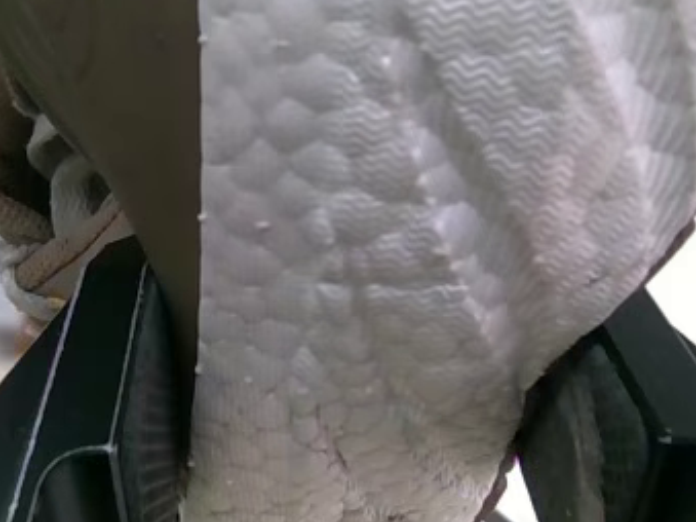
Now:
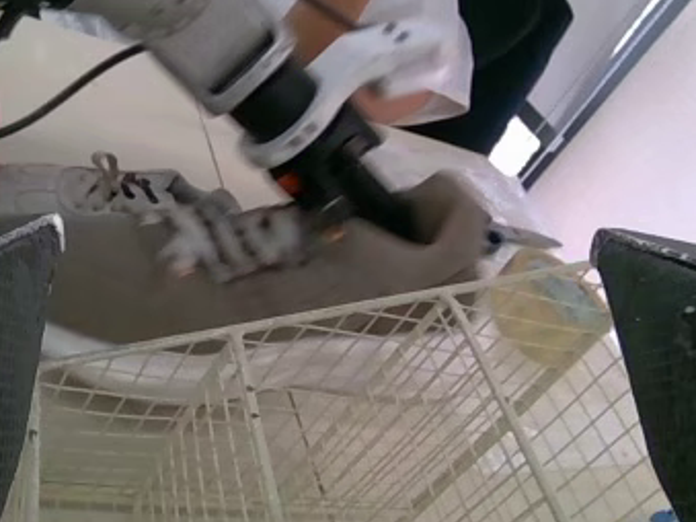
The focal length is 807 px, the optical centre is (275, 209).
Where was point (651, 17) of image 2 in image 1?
hidden
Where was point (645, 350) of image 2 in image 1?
on the gripper
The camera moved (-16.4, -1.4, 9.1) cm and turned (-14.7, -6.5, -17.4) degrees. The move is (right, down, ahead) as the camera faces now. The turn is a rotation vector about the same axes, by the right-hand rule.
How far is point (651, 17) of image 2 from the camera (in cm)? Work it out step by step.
Match in image 1: hidden, so can't triangulate
Depth by eye ≈ 102.4 cm
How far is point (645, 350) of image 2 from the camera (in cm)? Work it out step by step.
Match in image 1: it moves with the camera, so can't triangulate
Depth by eye ≈ 9.0 cm
